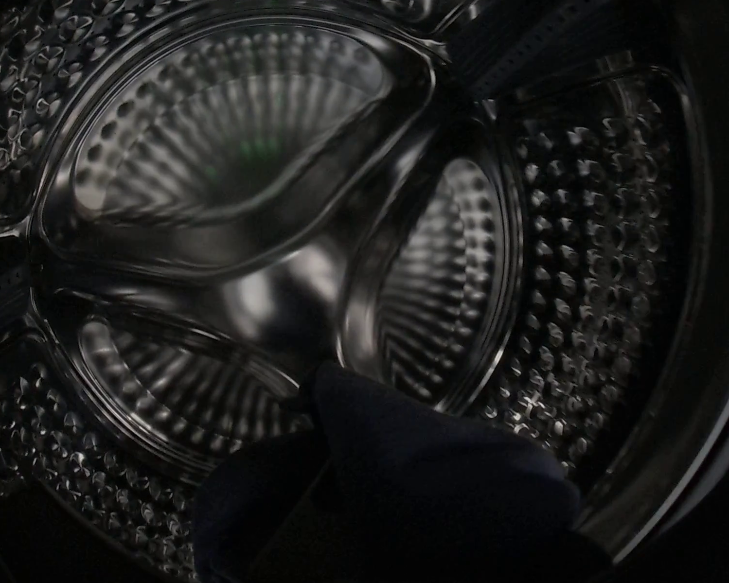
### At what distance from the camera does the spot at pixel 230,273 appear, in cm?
16.4 cm.

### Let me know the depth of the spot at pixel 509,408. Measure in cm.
24.2 cm.

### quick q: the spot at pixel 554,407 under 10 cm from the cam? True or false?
False.

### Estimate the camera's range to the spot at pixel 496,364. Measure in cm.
27.5 cm.

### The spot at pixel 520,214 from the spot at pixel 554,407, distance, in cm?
20.7 cm.

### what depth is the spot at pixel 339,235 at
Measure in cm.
18.2 cm.

